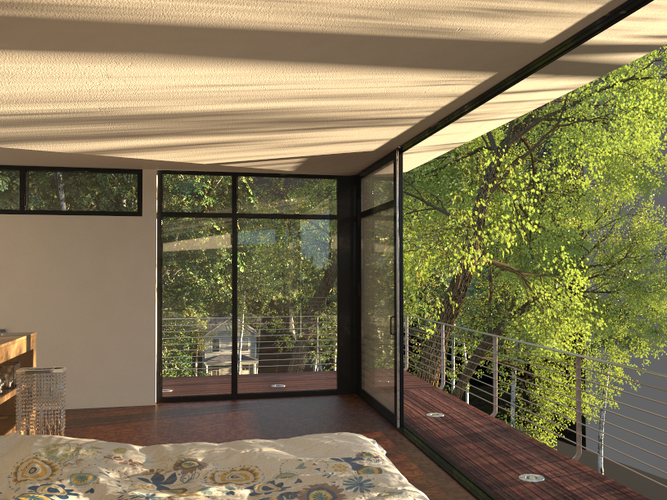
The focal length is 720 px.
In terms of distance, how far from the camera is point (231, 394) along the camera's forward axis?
8.04m

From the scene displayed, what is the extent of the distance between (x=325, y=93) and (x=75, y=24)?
163 cm

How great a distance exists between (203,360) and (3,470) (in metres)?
5.09

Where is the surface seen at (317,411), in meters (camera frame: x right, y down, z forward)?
(-0.16, 1.61, 7.28)

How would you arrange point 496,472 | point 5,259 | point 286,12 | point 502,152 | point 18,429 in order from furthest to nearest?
point 502,152
point 5,259
point 496,472
point 18,429
point 286,12

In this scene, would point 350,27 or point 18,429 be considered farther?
point 18,429

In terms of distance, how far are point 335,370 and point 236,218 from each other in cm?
202

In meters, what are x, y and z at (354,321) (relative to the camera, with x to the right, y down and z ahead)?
(0.25, 0.81, 8.27)

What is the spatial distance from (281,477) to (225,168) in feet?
14.3

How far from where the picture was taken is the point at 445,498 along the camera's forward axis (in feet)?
14.5

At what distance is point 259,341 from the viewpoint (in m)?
8.10

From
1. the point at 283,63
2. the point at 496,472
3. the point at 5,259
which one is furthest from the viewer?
the point at 5,259

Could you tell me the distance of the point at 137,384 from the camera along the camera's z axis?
7782 mm

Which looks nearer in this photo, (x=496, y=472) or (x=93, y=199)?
(x=496, y=472)

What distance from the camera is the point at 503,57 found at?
3.46 m

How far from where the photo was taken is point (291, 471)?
302 centimetres

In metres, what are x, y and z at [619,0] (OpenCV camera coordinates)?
(1.12, -0.98, 2.74)

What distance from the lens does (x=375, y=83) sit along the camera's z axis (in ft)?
12.0

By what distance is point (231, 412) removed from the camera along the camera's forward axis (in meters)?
7.29

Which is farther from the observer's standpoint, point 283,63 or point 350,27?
point 283,63

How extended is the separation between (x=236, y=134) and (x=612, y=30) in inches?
92.3

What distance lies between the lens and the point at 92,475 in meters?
2.87

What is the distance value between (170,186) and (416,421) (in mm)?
3625
